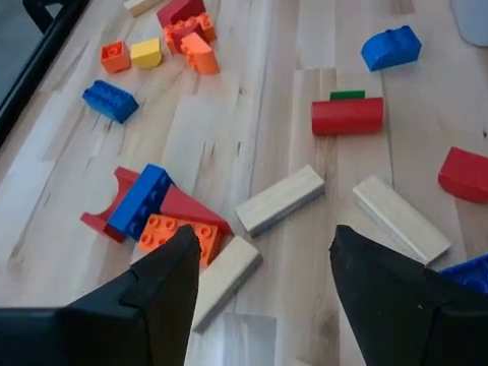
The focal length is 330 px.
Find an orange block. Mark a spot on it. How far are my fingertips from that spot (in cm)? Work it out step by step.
Where the fingertips would meet: pixel (264, 243), depth ≈ 11.0 cm
Orange block: pixel (114, 57), depth ≈ 42.1 cm
Forward = object depth - fingertip depth = 42.1 - 11.0 = 31.1 cm
Right of the fingertips ≈ -16.4 cm
Down from the fingertips ≈ -18.4 cm
Distance = √(forward² + right² + down²) = √(31.1² + (-16.4)² + (-18.4)²) = 39.7 cm
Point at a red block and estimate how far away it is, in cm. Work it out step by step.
Position in the image: (471, 174)
Opposite edges: (464, 198), (478, 154)
Apparent size = √((478 - 464)² + (198 - 154)²) = 46 px
True size ≈ 3.5 cm
Depth = focal length × true size / apparent size = 330 × 3.5 / 46 = 25.1 cm
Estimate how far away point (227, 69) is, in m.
0.394
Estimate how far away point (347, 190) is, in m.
0.280
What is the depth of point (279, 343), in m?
0.231
